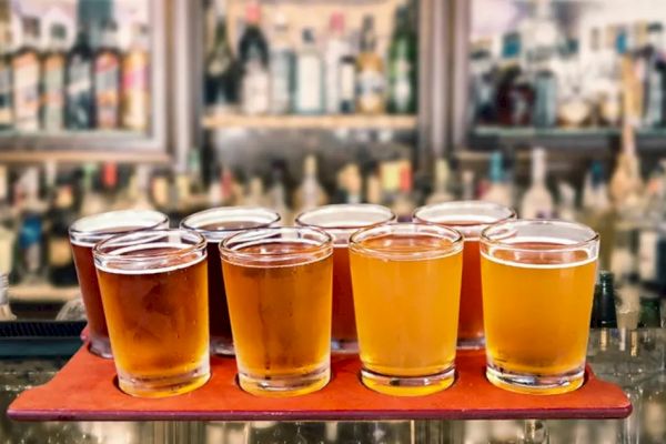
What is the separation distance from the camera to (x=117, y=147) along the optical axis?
2.79 metres

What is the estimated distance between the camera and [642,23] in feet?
9.44

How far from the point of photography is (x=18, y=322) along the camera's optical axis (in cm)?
106

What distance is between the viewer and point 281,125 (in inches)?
111

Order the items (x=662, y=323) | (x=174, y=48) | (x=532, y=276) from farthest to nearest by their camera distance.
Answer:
(x=174, y=48) > (x=662, y=323) > (x=532, y=276)

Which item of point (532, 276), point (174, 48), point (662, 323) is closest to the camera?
point (532, 276)

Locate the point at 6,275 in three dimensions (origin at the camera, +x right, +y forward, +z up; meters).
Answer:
(-0.37, 1.08, -0.06)

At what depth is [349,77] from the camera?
9.60ft

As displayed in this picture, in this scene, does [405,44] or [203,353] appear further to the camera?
[405,44]

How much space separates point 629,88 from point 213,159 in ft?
4.23

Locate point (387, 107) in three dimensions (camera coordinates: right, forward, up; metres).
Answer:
(0.17, 2.93, 0.35)

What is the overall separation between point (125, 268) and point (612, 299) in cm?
52

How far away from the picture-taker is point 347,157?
2.99 m

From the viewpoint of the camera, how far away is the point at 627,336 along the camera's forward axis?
3.35ft

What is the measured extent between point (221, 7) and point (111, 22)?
1.11 feet

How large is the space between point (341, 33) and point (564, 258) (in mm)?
2175

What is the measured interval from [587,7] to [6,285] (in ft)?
7.44

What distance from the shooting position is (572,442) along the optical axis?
2.94 feet

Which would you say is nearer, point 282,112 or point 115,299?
point 115,299

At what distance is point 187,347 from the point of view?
2.87 ft

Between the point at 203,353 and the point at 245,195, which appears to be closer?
the point at 203,353

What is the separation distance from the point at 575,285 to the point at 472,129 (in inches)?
78.0

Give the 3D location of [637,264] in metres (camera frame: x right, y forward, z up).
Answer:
(0.92, 2.85, -0.13)
